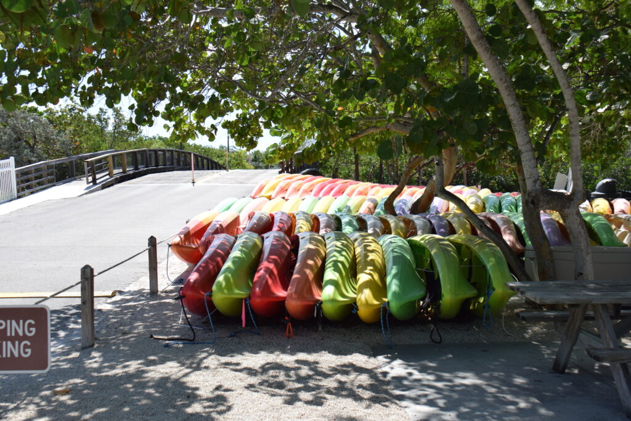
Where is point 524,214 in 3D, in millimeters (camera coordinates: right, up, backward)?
(2372, -49, -6332)

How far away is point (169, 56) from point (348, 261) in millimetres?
3496

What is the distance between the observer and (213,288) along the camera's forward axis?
643 centimetres

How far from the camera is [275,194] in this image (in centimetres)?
1469

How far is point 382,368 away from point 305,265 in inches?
69.4

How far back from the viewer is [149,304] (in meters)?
7.79

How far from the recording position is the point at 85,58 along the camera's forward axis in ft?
22.8

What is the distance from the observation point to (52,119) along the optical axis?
1107 inches

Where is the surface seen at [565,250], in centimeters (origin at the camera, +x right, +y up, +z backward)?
(306, -49, -680)

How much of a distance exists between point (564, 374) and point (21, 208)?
16928 millimetres

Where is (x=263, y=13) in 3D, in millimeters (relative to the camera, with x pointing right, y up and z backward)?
(-741, 2796, -7922)

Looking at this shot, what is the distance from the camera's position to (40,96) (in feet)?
19.4

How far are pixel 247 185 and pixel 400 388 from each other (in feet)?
62.4

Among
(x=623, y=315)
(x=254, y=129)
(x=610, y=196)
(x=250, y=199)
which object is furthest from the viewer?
(x=610, y=196)

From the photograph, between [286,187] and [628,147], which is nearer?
[286,187]

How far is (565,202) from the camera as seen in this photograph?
229 inches

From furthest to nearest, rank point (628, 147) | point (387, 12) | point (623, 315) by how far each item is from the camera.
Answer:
point (628, 147) → point (387, 12) → point (623, 315)

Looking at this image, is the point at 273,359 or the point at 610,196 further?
the point at 610,196

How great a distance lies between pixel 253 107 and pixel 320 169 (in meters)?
20.9

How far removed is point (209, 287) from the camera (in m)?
6.66

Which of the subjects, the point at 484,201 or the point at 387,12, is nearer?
the point at 387,12

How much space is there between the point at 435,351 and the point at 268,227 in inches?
160

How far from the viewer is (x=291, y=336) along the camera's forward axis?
6281 millimetres
